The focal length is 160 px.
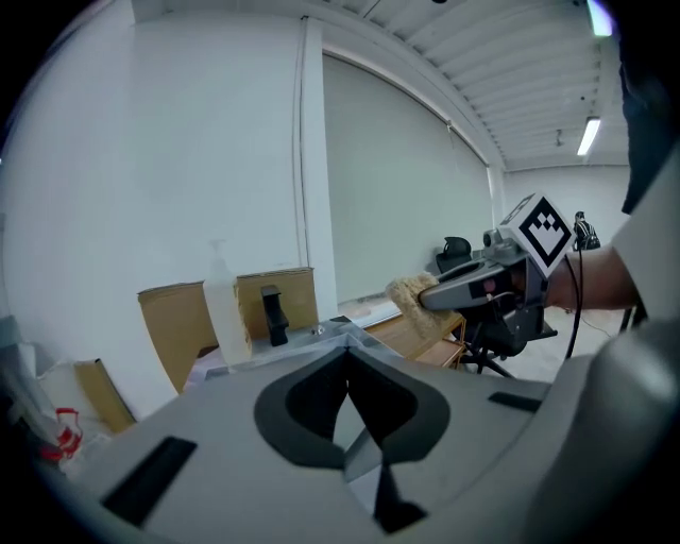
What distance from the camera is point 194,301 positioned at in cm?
38.7

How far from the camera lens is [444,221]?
4.460 ft

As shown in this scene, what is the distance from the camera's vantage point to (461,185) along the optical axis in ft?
5.12

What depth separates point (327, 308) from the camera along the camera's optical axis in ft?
2.02

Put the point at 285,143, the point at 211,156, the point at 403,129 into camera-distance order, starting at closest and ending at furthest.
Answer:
the point at 211,156
the point at 285,143
the point at 403,129

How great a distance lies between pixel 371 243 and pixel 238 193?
74.0 cm

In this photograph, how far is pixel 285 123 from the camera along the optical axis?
1.573ft

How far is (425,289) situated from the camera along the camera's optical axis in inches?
7.41

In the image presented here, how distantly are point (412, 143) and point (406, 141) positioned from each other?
3.50 inches

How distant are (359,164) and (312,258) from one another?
71.2 centimetres

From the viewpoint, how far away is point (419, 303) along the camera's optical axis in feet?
0.61

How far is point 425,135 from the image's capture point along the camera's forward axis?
47.28 inches

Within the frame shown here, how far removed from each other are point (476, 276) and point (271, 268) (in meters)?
0.55

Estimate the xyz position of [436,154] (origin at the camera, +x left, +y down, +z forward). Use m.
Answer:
(-0.949, -1.166, 1.284)

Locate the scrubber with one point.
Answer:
(408, 299)

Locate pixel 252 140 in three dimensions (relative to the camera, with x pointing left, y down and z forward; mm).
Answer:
(323, -462, 438)

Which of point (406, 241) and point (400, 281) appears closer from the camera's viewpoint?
point (400, 281)

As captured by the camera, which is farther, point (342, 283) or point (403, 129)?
point (403, 129)
